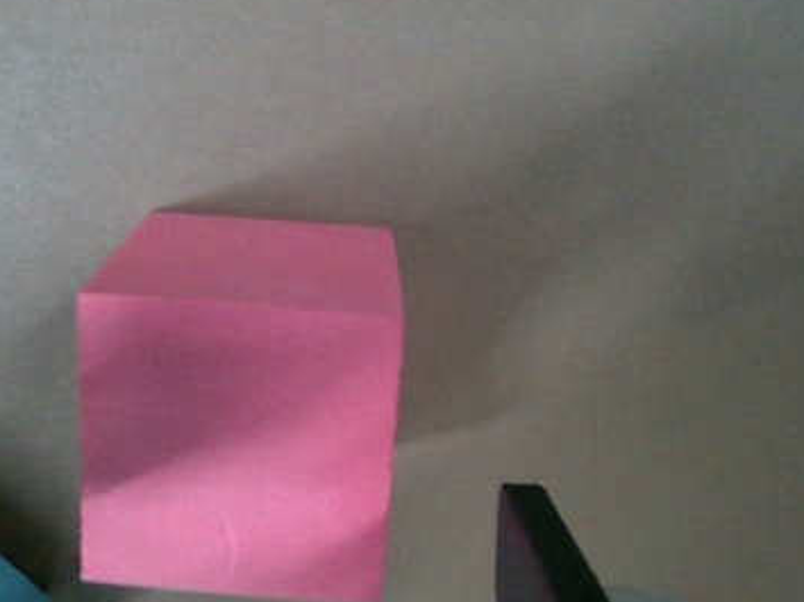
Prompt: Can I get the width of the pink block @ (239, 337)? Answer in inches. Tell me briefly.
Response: About 2.3 inches, judging by the image.

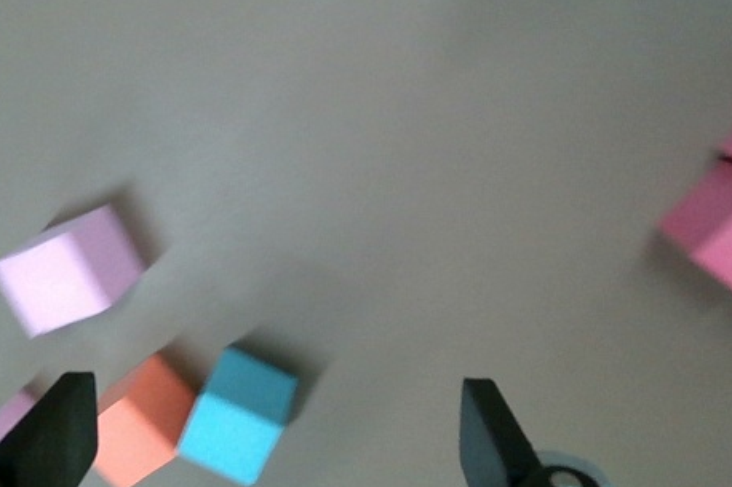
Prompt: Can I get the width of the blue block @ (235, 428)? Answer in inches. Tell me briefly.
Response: About 2.5 inches, judging by the image.

